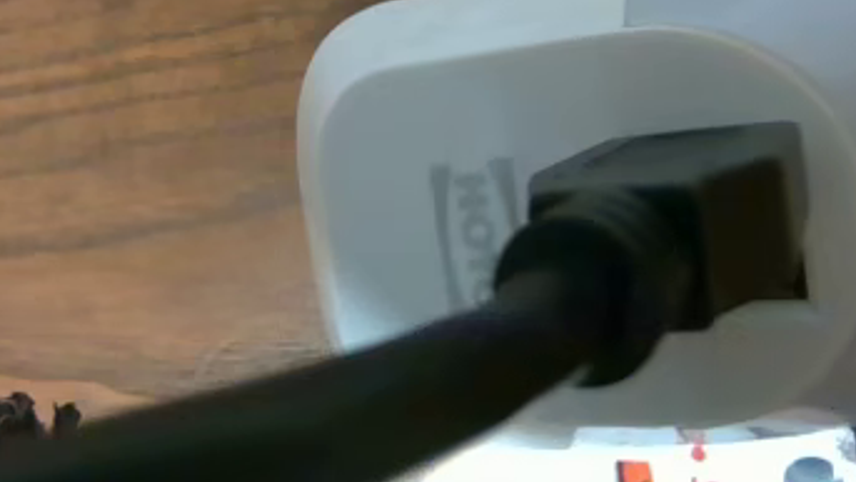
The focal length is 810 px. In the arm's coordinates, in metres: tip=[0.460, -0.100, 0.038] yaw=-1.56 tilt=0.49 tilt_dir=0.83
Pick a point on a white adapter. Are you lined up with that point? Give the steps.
White adapter: at (475, 78)
Going straight down, the gripper lands at: (535, 315)
Error right in the image ≈ 0.009 m (measured parallel to the ground, though from here the point appears left of the landing spot)
Error up in the image ≈ 0.043 m
Image right, in the arm's axes = (cos(yaw), sin(yaw)) = (cos(-1.56), sin(-1.56)) = (0.011, -1.000)
Image up, in the arm's axes = (-sin(yaw), cos(yaw)) = (1.000, 0.011)
Move = error right × image right + error up × image up = 0.009 × (0.011, -1.000) + 0.043 × (1.000, 0.011) = (0.043, -0.009) m
New position = tip + move = (0.460, -0.100) + (0.043, -0.009) = (0.503, -0.109) m
Distance to move = √(0.043² + (-0.009)²) = 0.044 m
Lined up (within 0.02 m)? 0.044 ≥ 0.02, so no
